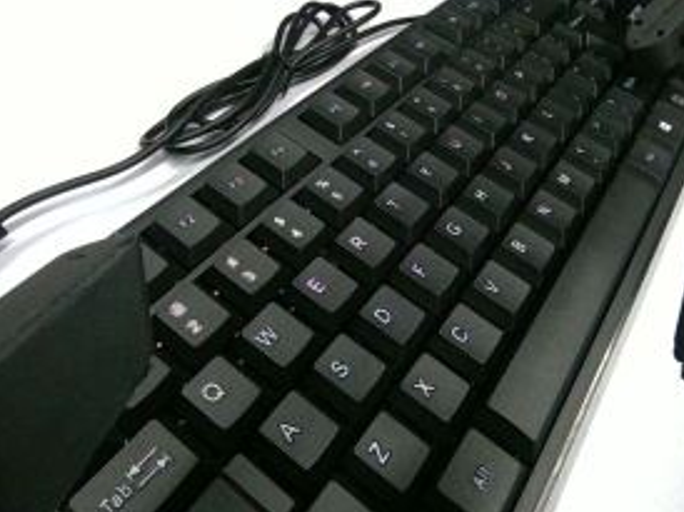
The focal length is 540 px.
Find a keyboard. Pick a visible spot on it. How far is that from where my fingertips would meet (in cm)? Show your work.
Where the fingertips would meet: pixel (410, 253), depth ≈ 11.4 cm
Keyboard: pixel (398, 256), depth ≈ 16.0 cm
Forward = object depth - fingertip depth = 16.0 - 11.4 = 4.6 cm
Right of the fingertips ≈ 0.0 cm
Down from the fingertips ≈ 0.4 cm
Distance = sqrt(forward^2 + right^2 + down^2) = sqrt(4.6^2 + 0.0^2 + 0.4^2) = 4.6 cm
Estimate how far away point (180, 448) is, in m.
0.115
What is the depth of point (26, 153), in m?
0.185
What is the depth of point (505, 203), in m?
0.176
